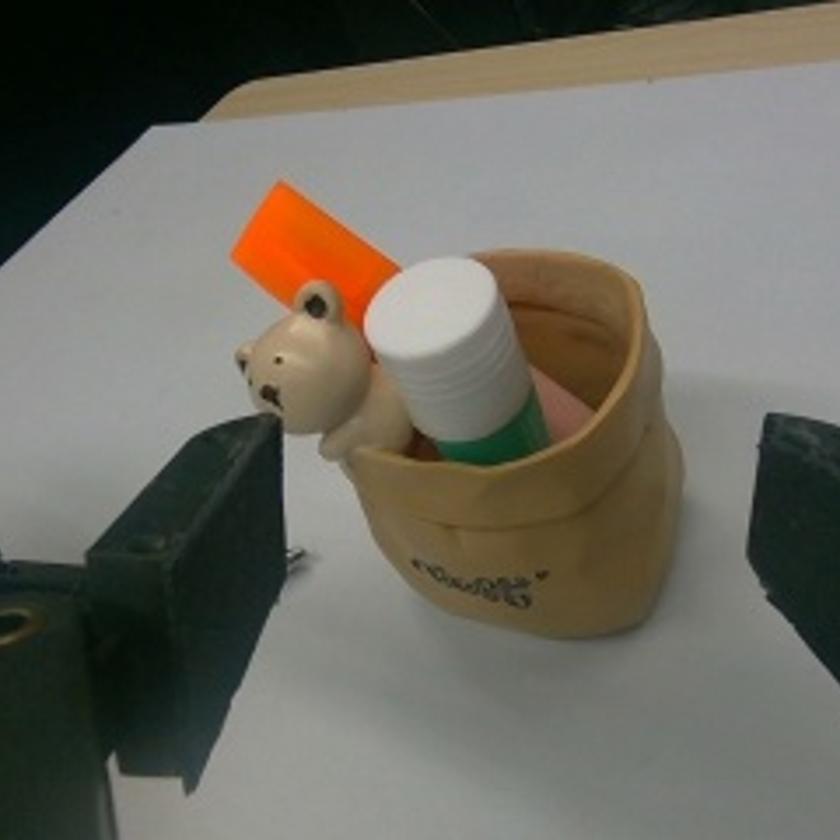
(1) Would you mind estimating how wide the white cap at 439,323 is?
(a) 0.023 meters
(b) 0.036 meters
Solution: a
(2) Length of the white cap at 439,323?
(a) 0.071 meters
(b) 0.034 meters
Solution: b
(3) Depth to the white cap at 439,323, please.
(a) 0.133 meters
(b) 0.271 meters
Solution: a
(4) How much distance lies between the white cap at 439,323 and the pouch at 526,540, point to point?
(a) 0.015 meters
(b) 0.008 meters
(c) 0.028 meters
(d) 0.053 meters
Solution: d
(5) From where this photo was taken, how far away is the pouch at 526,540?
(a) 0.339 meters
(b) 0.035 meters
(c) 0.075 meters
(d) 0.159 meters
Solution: d
